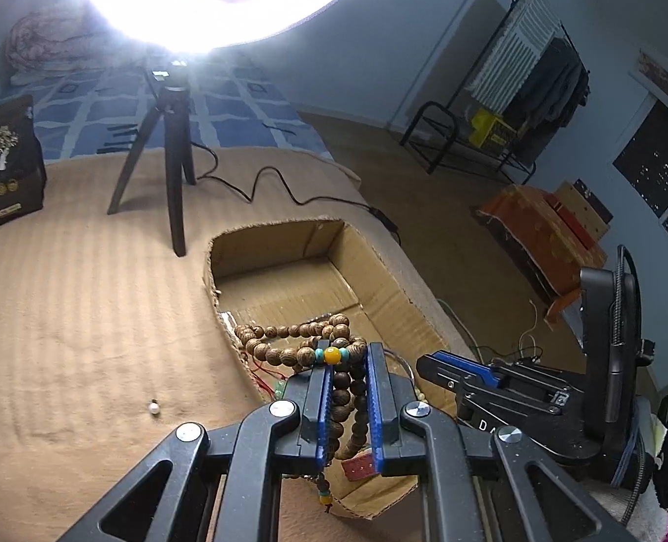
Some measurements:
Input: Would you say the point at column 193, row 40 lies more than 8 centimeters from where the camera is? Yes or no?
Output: Yes
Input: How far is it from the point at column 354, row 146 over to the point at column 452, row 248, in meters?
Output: Approximately 0.771 meters.
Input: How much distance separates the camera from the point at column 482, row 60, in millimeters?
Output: 1289 millimeters, roughly.
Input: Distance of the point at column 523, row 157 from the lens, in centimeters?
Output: Its depth is about 199.6 centimeters.
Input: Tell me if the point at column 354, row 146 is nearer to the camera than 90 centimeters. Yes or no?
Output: No
